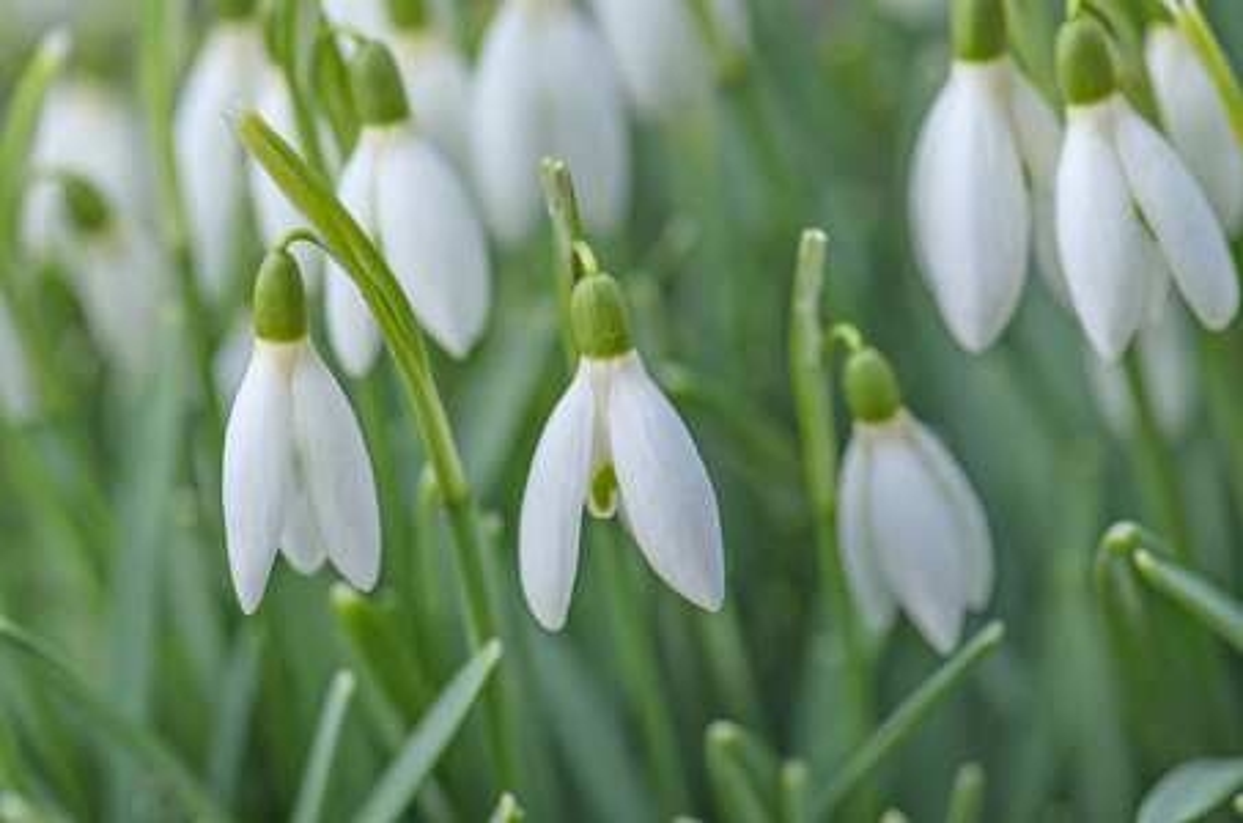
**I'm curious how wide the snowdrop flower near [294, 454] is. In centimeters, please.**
around 0.9 cm

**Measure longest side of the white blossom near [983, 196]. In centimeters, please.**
around 2.2 cm

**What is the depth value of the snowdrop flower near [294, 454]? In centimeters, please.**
around 18.4 cm

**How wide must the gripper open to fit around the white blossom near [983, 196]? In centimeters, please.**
around 1.1 cm

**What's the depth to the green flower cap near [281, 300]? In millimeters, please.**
around 184 mm

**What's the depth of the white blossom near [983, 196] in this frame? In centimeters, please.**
around 20.2 cm

